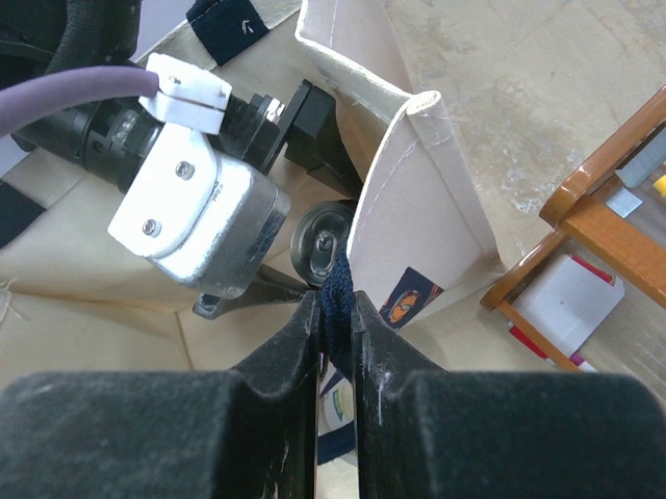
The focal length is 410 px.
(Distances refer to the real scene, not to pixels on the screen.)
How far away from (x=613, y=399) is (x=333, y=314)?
4.17 inches

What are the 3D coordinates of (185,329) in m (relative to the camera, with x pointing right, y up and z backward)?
(-0.166, -0.080, -0.437)

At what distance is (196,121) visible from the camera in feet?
0.42

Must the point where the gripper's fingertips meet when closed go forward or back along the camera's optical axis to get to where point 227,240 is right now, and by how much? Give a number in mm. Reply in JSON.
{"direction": "back", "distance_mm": 25}

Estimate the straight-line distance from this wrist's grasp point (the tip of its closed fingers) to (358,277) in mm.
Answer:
19

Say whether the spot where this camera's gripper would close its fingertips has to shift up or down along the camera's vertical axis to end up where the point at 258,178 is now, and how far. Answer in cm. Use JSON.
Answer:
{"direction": "up", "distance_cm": 3.9}

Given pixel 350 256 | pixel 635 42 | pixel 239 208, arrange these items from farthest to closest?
pixel 635 42
pixel 350 256
pixel 239 208

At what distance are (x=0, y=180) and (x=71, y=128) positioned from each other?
0.09m

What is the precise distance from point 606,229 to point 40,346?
14.21 inches

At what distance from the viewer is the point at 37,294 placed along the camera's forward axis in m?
0.30

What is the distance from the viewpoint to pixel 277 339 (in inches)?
3.87

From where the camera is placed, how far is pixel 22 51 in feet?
0.51

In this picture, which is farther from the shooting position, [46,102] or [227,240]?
[227,240]

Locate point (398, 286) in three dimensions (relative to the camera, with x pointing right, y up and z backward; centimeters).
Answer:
(2.8, -1.5, -20.1)

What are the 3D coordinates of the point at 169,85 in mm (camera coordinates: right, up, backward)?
(-52, 51, -123)

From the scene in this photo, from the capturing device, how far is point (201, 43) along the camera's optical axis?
0.21 m

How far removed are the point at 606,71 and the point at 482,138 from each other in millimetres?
127

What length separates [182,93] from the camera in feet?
0.41

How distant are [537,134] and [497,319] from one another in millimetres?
180

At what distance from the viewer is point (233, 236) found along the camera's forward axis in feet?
0.41

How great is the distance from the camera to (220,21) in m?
0.21

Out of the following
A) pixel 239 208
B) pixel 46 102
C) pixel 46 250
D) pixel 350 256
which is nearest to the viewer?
pixel 46 102

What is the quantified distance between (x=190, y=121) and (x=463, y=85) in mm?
366

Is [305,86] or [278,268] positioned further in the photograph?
[278,268]

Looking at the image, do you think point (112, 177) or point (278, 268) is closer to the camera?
point (112, 177)

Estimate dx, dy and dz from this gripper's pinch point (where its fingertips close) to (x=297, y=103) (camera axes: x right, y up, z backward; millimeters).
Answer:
(-18, 82, -29)

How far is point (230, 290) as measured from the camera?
0.14 meters
